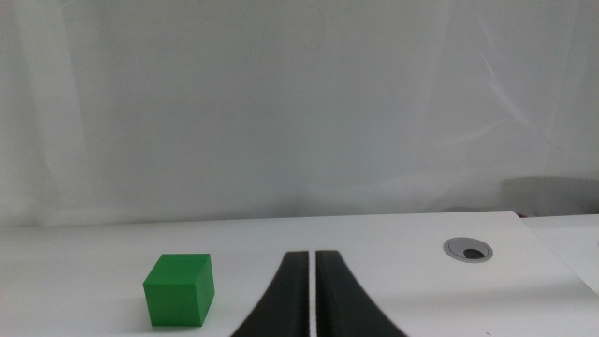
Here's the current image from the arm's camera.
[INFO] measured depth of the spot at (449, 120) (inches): 23
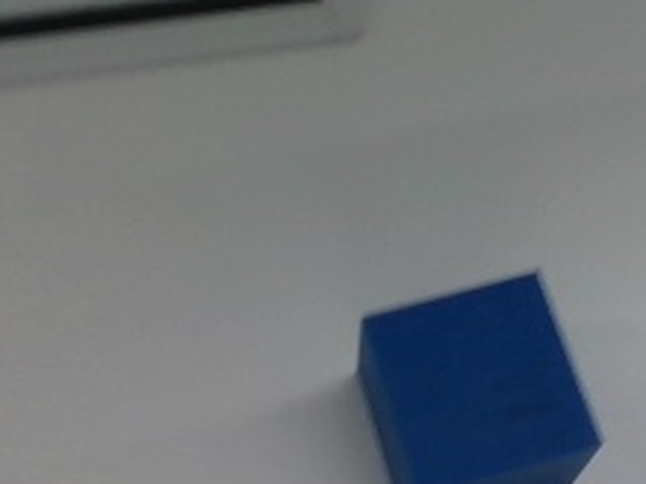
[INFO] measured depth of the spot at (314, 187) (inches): 16
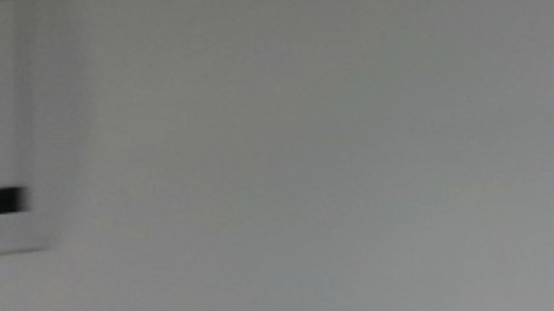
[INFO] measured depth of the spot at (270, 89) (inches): 15
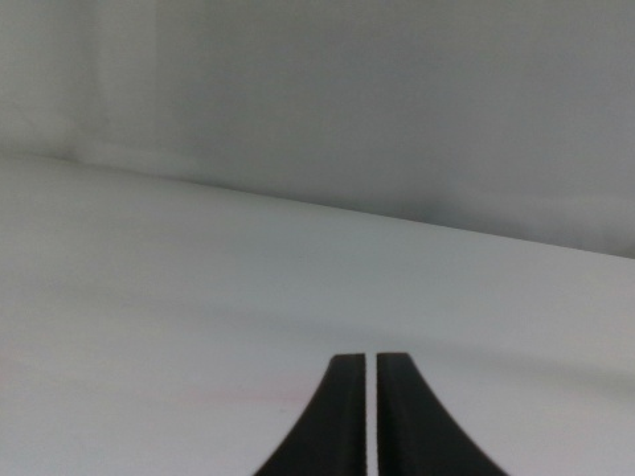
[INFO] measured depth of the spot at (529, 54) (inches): 20
